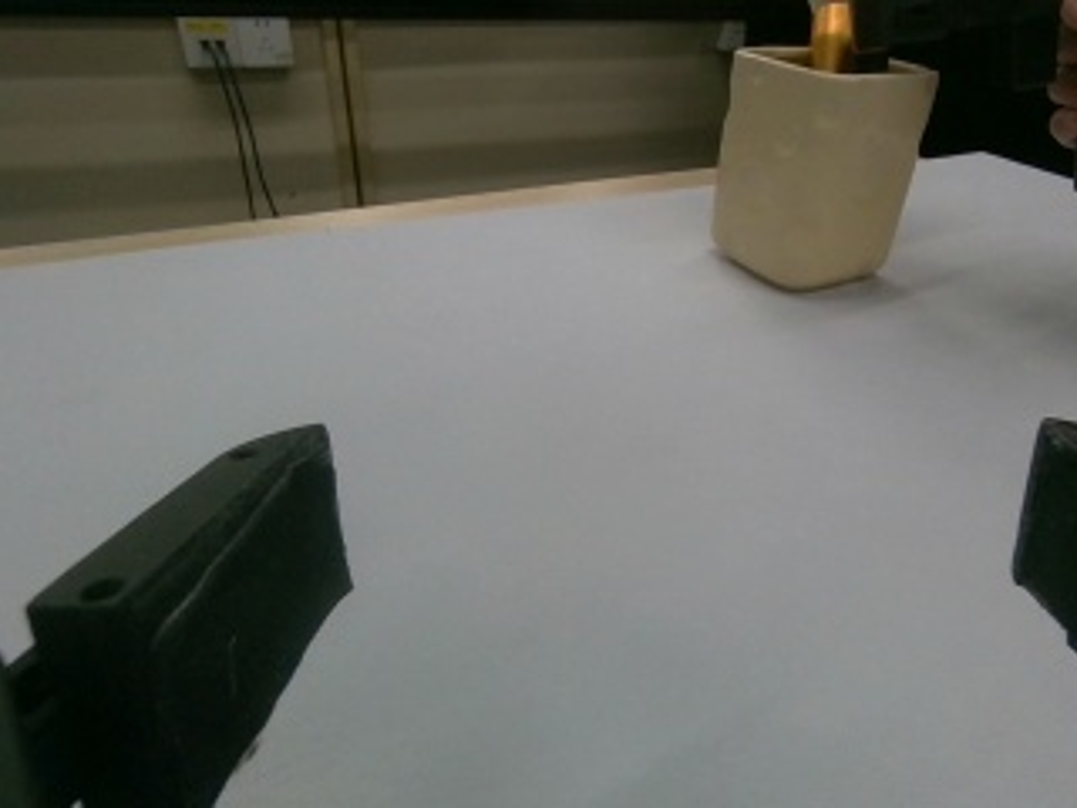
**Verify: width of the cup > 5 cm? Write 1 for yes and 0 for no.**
1

